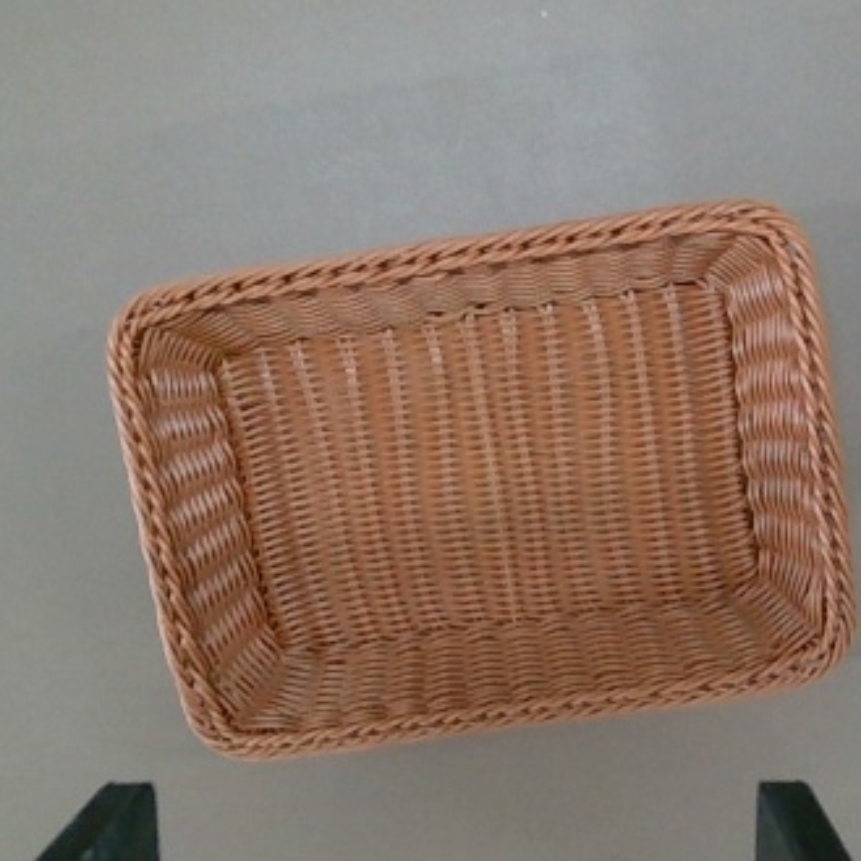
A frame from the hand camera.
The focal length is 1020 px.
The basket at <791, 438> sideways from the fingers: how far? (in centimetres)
Right by 14.5 cm
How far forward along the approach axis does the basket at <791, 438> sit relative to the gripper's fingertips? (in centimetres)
35.1 cm
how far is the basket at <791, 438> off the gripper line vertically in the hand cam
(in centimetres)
Up by 2.3 cm
